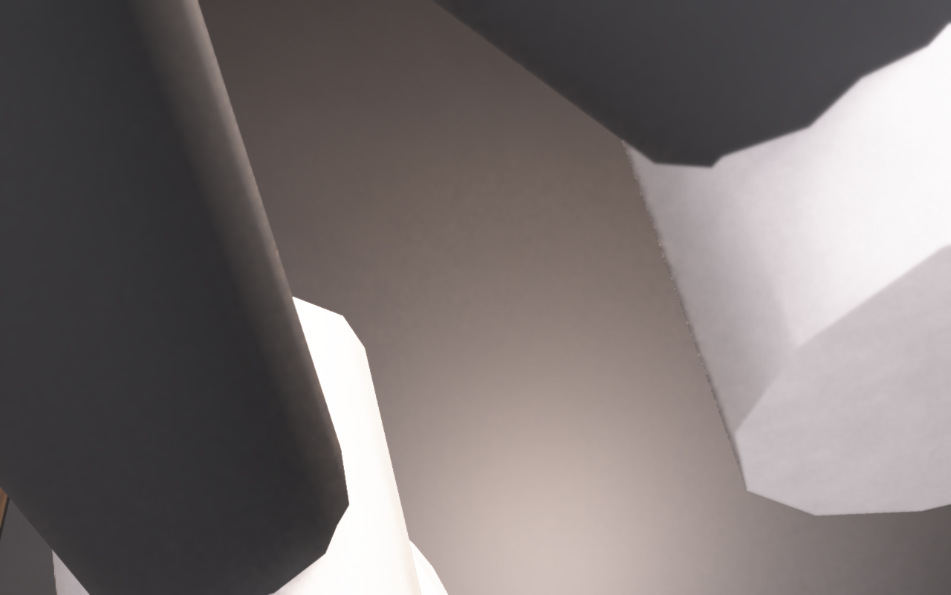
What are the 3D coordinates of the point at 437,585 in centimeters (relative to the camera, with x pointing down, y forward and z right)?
(11.2, 59.6, -1.5)

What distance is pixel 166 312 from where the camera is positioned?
11.44 inches

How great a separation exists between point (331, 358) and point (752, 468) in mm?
254

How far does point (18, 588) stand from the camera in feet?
2.069

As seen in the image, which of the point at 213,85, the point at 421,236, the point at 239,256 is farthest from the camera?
the point at 421,236

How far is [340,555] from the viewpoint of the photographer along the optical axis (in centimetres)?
43.0

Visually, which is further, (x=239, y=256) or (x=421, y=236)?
(x=421, y=236)

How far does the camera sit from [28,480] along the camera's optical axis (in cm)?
33.4

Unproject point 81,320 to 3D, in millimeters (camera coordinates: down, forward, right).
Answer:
(4, 277, -71)

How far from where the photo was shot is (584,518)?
646mm

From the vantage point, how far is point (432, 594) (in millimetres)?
593

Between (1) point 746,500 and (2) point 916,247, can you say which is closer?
(2) point 916,247

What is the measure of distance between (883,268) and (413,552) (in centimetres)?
42.9

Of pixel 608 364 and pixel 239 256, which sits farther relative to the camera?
pixel 608 364

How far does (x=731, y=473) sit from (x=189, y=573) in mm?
328

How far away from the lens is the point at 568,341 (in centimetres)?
69.0

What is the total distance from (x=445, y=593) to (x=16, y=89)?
404 mm

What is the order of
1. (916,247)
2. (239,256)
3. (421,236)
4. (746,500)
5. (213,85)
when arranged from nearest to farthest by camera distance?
(916,247), (213,85), (239,256), (746,500), (421,236)

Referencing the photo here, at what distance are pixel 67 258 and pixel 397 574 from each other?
0.210 m

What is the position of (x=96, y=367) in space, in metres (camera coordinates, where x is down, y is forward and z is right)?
(0.013, 0.291, -0.072)

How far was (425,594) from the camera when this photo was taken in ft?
1.945

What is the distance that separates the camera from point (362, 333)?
2.270ft

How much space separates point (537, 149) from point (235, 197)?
0.454m
